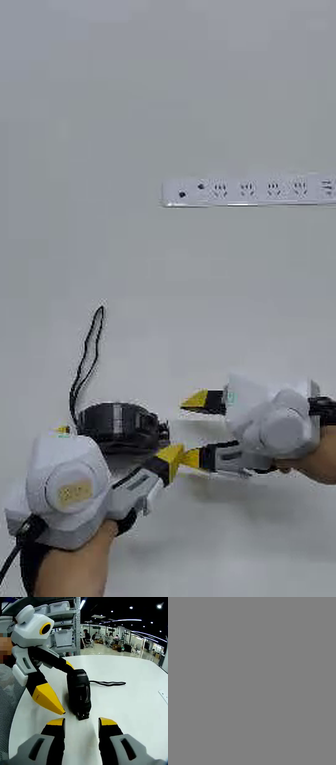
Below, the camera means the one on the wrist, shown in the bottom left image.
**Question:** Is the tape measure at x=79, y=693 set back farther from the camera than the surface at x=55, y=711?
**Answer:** yep

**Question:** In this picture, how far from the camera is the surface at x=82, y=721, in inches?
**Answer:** 5.8 inches.

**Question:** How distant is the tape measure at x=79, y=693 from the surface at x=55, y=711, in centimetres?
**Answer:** Around 5.8 centimetres, point to point.

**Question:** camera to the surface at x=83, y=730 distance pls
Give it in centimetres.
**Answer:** It's roughly 12.8 centimetres from the lens.

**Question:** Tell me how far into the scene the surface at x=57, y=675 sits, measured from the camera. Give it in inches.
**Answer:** Depth: 11.7 inches.

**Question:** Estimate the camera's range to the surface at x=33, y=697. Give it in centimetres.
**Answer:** Somewhere near 7.4 centimetres.

